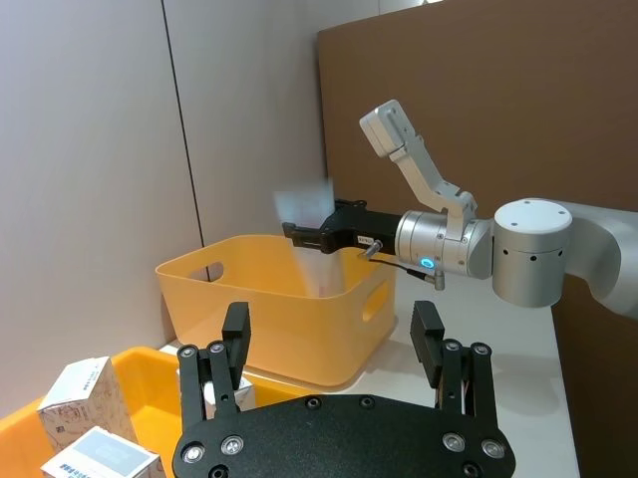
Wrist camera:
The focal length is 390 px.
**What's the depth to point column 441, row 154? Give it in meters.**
0.815

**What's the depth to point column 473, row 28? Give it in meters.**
0.717

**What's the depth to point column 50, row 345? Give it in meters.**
0.426

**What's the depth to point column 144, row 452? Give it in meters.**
0.229

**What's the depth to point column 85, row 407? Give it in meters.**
0.286

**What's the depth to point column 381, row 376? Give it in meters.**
0.458

